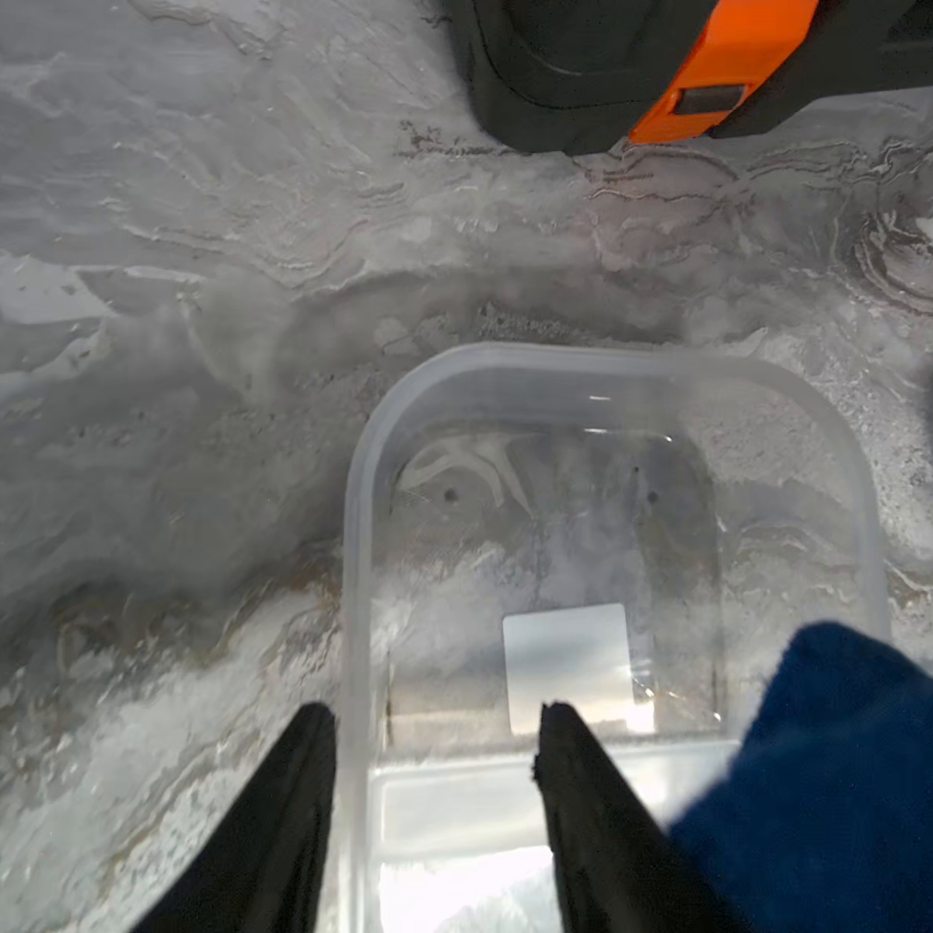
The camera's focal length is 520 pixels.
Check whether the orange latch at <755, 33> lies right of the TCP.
Yes.

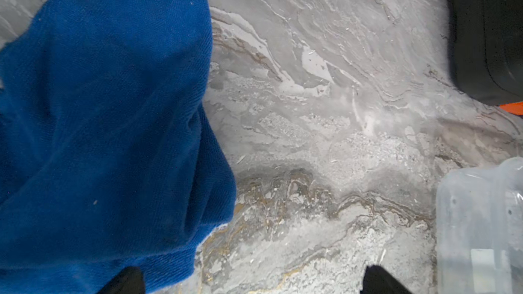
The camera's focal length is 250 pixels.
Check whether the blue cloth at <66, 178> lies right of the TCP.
No.

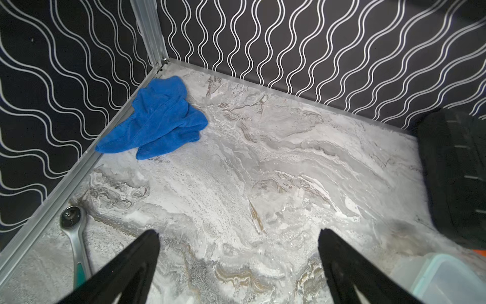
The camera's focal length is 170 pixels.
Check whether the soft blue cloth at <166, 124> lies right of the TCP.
No.

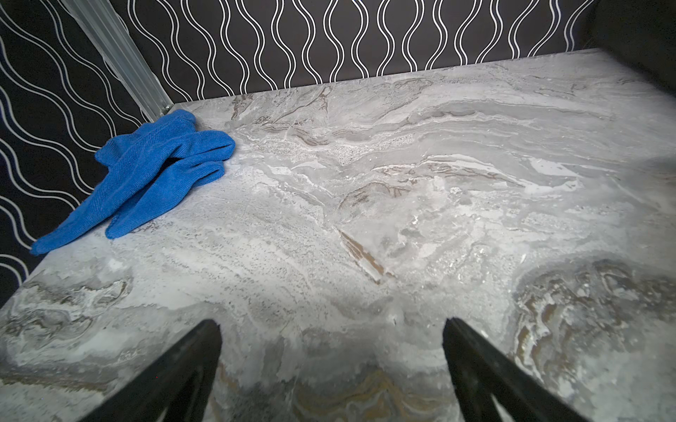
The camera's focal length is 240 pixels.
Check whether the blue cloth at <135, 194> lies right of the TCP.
No.

